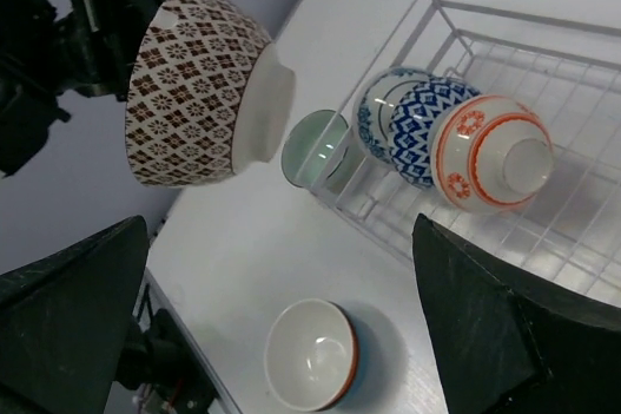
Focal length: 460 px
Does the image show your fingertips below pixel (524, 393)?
No.
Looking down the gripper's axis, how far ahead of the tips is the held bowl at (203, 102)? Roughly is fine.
Looks like 8 centimetres.
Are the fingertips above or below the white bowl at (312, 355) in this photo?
The fingertips appear above the white bowl at (312, 355) in the photo.
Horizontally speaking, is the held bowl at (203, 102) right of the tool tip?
No.
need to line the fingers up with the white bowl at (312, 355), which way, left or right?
Right for the white bowl at (312, 355).
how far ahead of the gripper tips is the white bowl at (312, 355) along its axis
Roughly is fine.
About 10 centimetres along the axis.
